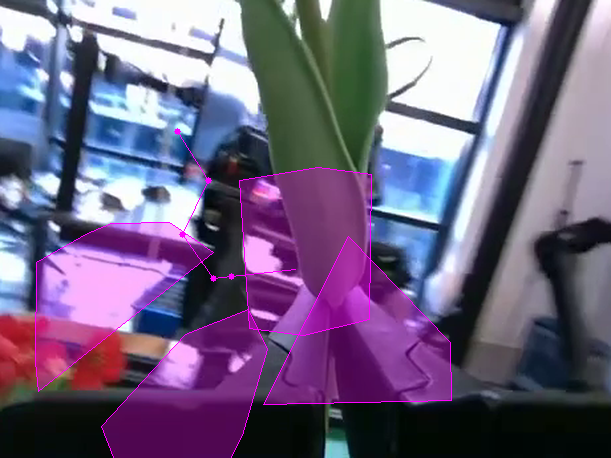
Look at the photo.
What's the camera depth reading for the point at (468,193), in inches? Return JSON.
{"answer_in": 130.9}
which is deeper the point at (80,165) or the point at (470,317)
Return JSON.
{"answer": "point at (80,165)"}
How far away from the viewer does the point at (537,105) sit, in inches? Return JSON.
{"answer_in": 26.0}
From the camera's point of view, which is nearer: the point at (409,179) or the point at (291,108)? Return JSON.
{"answer": "point at (291,108)"}
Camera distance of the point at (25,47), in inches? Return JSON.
{"answer_in": 112.3}
